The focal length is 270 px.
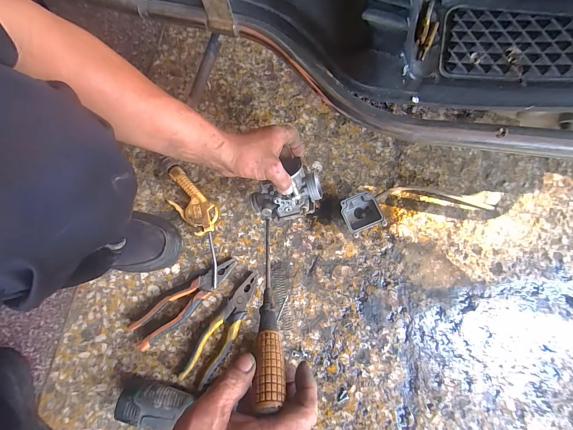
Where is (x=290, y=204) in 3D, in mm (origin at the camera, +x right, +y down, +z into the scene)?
(6, -15, 399)

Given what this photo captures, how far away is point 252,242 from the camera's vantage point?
48.7cm

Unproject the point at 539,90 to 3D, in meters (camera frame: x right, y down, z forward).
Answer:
(0.179, -0.088, 0.195)

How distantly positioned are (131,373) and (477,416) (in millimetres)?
547

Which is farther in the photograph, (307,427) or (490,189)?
(490,189)

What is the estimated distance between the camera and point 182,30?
56.7 cm

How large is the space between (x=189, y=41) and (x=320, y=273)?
53.5cm

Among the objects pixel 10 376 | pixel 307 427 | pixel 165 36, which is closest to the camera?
pixel 307 427

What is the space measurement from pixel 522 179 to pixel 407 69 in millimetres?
458

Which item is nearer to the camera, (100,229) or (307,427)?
(100,229)

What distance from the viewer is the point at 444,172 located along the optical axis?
516 mm

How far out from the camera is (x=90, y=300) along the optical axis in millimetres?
460

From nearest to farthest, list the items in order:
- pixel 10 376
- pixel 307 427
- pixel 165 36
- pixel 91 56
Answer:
pixel 307 427 → pixel 91 56 → pixel 10 376 → pixel 165 36

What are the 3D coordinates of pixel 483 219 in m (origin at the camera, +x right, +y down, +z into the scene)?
(0.356, 0.009, 0.497)

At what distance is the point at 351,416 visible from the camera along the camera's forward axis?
427 millimetres

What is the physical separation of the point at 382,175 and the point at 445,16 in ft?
1.027

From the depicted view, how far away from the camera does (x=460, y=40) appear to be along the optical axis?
21.1cm

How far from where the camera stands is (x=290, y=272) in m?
0.479

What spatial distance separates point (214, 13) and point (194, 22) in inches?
1.70

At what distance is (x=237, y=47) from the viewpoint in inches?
22.30

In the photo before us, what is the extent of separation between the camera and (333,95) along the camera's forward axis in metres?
0.277

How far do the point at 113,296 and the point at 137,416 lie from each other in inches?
7.28

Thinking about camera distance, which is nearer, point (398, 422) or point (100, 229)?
point (100, 229)
